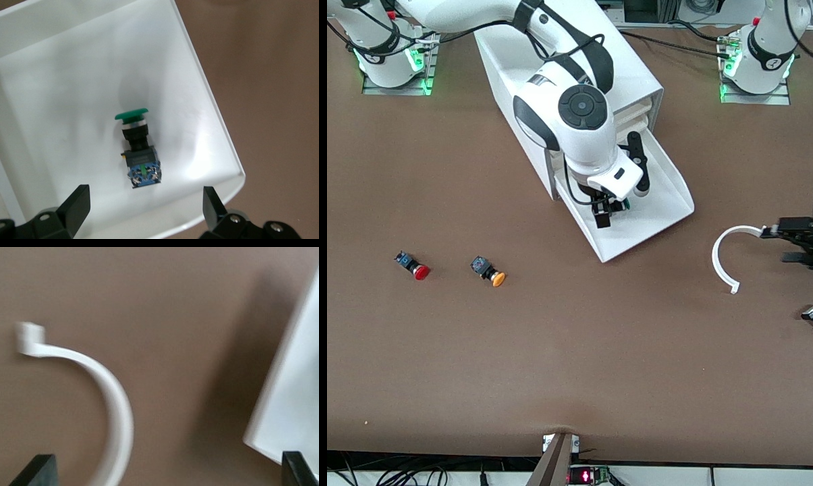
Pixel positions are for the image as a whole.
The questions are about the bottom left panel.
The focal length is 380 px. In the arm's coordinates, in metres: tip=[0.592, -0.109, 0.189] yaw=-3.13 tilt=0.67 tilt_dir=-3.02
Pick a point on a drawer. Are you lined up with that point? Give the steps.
Drawer: at (310, 402)
Spot straight below the gripper: (38, 390)
Error right in the picture ~ 0.258 m
Error up in the picture ~ -0.037 m
Picture right, in the arm's axes = (cos(yaw), sin(yaw)) = (cos(-3.13), sin(-3.13)) = (-1.000, -0.012)
Picture up, in the arm's axes = (-sin(yaw), cos(yaw)) = (0.012, -1.000)
Move = error right * picture right + error up * picture up = 0.258 * (-1.000, -0.012) + (-0.037) * (0.012, -1.000) = (-0.258, 0.034) m
Target = tip + move = (0.592, -0.109) + (-0.258, 0.034) = (0.334, -0.075) m
Distance to move = sqrt((-0.258)**2 + 0.034**2) = 0.260 m
Lined up (within 0.02 m)? 0.260 >= 0.02, so no
